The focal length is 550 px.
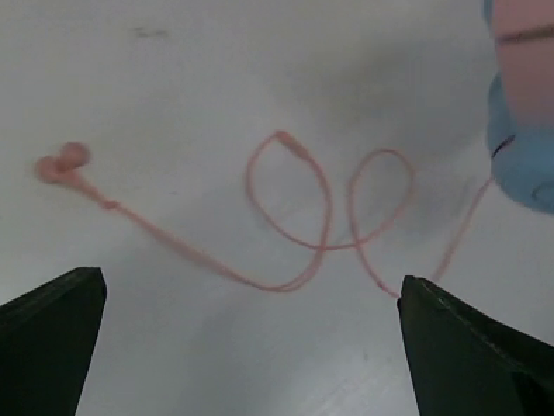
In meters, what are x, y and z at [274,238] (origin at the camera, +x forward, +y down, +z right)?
(0.388, 0.021, -0.002)

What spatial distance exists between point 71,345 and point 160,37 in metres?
0.302

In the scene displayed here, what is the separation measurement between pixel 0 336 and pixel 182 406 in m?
0.258

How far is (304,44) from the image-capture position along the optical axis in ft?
1.438

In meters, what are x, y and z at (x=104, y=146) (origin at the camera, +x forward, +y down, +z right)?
(0.354, -0.039, -0.110)

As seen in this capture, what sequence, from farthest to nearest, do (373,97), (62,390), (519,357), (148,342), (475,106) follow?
(475,106)
(373,97)
(148,342)
(62,390)
(519,357)

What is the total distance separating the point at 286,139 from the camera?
41.0 cm

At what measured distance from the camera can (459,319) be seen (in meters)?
0.107

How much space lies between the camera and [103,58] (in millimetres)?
367

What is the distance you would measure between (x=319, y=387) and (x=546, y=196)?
0.665 feet

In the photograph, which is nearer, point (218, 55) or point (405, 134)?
point (218, 55)

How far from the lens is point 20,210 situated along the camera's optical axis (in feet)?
1.061

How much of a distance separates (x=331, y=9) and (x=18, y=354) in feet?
1.357

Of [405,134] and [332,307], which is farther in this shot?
[405,134]

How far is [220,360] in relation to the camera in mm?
352

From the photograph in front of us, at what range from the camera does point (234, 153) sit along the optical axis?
0.390 m

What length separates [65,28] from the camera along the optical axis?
1.186 feet

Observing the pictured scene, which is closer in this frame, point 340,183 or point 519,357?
point 519,357

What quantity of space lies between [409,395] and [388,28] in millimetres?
302

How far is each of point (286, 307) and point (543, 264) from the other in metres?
0.256

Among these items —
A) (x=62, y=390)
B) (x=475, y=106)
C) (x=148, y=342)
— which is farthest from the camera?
(x=475, y=106)

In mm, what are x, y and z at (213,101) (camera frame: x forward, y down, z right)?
(393, -75, -45)

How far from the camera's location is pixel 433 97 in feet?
1.581
